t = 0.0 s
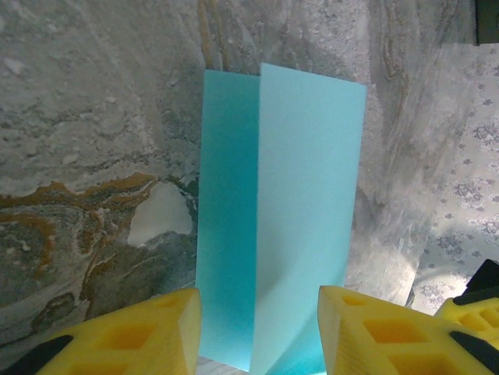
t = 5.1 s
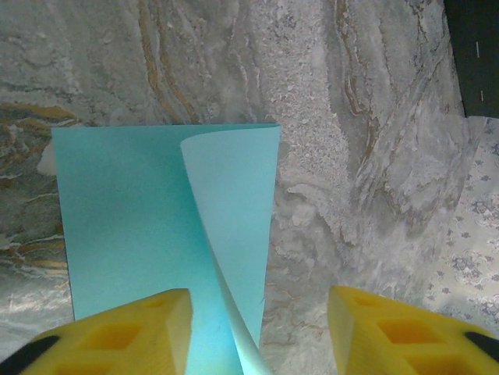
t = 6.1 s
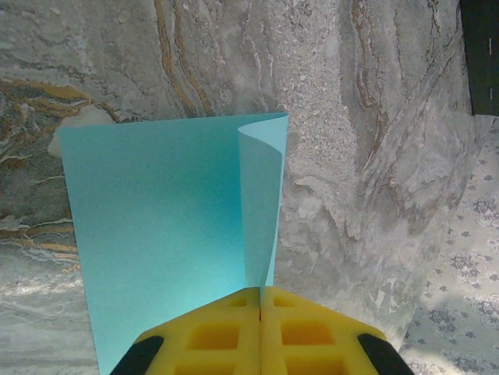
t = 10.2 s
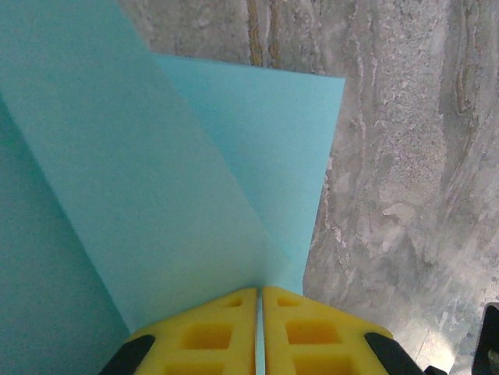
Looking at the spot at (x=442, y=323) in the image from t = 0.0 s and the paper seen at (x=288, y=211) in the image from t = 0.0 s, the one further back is the paper seen at (x=288, y=211) in the image from t = 0.0 s.
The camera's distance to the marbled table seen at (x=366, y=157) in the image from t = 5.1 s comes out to 23.4 cm.
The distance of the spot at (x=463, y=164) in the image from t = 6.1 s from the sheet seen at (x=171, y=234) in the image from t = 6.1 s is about 48.5 cm.
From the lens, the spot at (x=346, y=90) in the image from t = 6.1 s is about 18.2 cm away.
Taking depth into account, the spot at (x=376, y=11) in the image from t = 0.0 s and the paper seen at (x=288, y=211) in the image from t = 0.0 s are 11.9 cm apart.
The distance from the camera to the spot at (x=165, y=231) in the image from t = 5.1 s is 12.3 cm.
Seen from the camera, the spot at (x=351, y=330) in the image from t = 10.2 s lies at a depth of 6.4 cm.
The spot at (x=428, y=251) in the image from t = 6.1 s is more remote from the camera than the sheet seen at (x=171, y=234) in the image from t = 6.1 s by 34.7 cm.
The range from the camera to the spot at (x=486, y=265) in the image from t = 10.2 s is 39.5 cm.
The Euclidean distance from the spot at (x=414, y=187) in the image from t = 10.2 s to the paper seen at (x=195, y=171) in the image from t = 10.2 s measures 13.0 cm.
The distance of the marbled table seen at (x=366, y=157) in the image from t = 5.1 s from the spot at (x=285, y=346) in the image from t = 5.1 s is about 15.4 cm.
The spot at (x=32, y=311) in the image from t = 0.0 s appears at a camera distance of 6.8 cm.
